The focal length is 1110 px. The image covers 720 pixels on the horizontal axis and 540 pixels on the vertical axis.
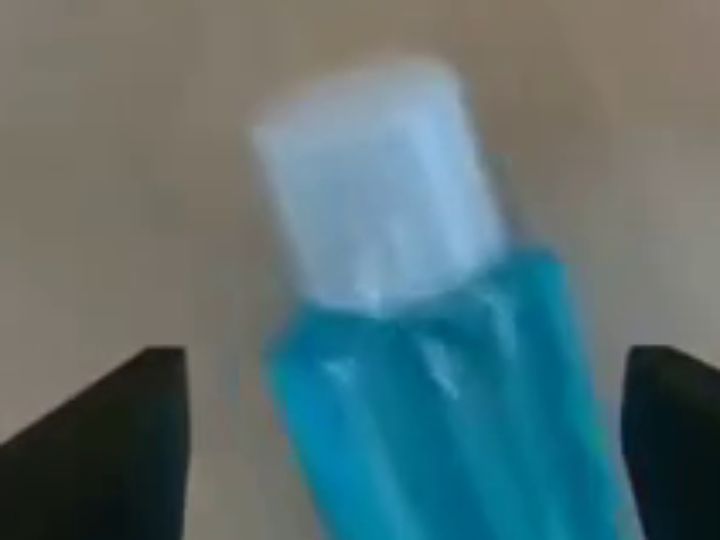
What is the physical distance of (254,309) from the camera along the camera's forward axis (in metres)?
0.140

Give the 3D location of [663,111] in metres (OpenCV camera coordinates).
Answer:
(0.036, -0.019, 0.134)

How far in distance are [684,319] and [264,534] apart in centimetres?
6.3

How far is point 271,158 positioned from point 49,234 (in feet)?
0.094

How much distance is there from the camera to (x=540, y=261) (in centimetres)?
13.5

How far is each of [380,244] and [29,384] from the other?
5.0 cm

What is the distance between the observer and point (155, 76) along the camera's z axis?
0.415 ft

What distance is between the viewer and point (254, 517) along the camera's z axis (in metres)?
0.153

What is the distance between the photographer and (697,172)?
0.453 feet

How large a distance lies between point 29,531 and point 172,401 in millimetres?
29

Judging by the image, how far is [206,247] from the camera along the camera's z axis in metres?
0.136

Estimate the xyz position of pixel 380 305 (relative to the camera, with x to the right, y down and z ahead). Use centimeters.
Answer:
(0.2, 0.4, 12.9)

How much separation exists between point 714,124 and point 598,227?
0.73 inches

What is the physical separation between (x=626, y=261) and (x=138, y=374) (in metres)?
0.070

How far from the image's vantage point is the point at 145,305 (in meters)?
0.138

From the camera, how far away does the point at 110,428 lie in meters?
0.085

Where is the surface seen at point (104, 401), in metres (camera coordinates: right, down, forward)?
(-0.021, 0.011, 0.090)

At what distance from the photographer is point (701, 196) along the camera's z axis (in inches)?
5.49
